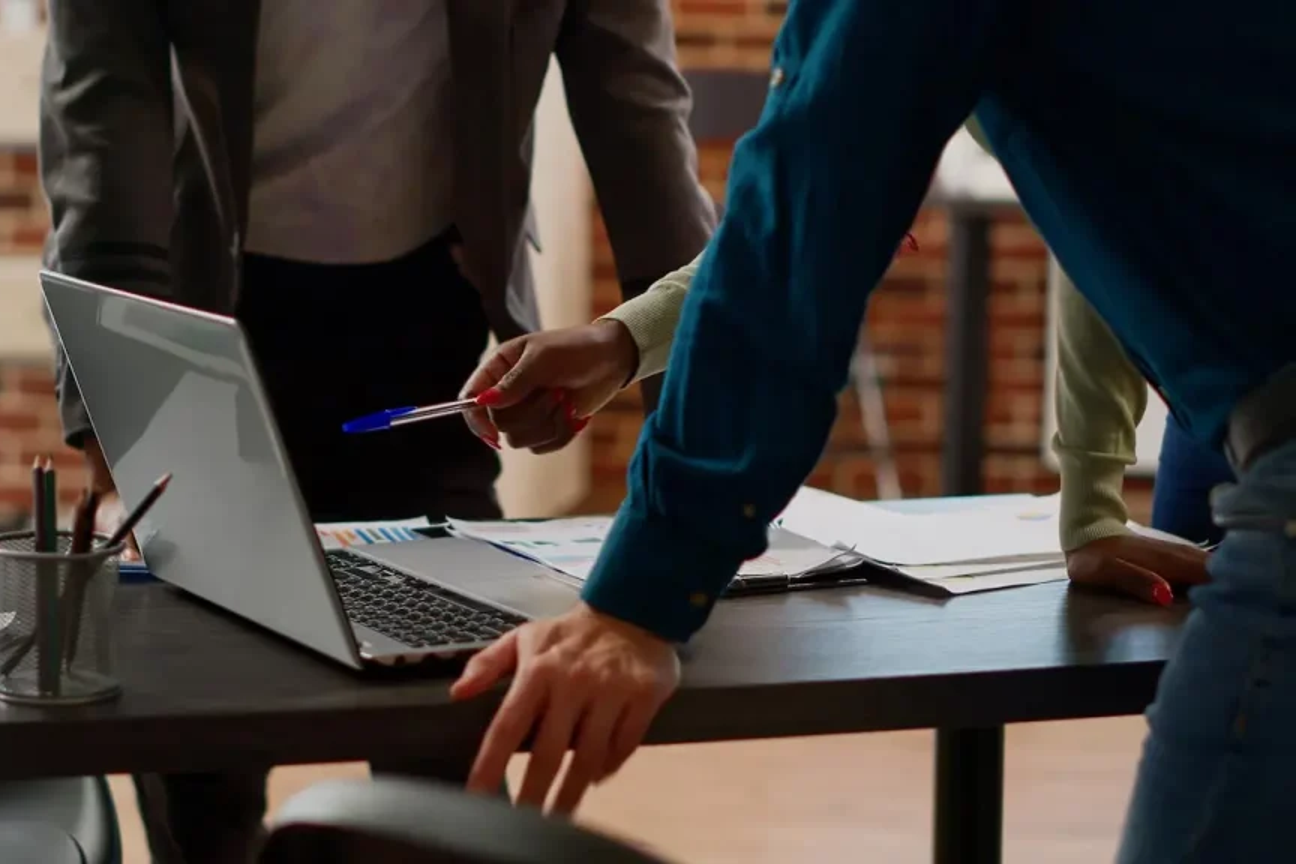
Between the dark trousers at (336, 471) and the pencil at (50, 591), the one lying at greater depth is the dark trousers.
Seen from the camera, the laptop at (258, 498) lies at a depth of one hundred sixty-six centimetres.
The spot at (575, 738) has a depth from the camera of one hundred fifty-nine centimetres.
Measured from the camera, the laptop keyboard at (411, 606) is one hundred eighty centimetres away.
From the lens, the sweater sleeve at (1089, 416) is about one hundred ninety-seven centimetres away.
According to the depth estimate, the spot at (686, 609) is one hundred sixty-one centimetres from the camera.
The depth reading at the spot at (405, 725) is one hundred sixty centimetres.
